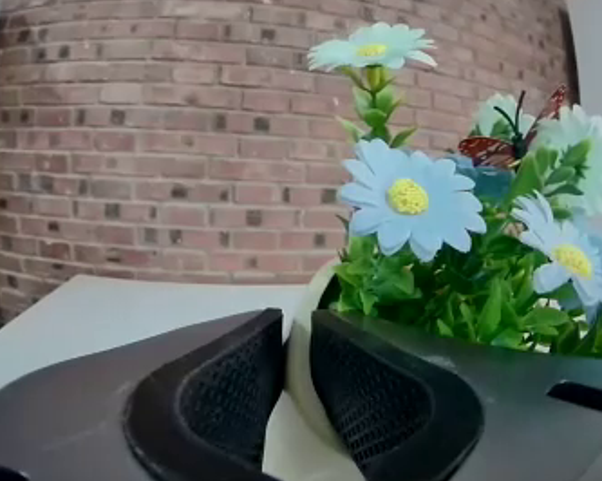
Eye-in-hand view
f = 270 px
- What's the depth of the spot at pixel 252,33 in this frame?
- 546mm.
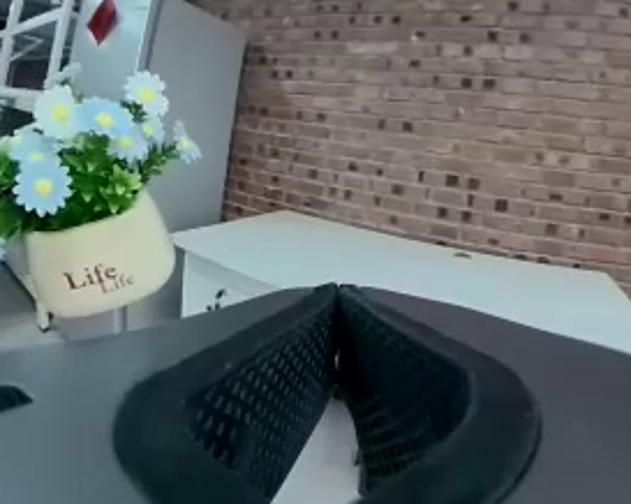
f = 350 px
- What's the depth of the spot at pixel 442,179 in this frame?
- 1170mm.
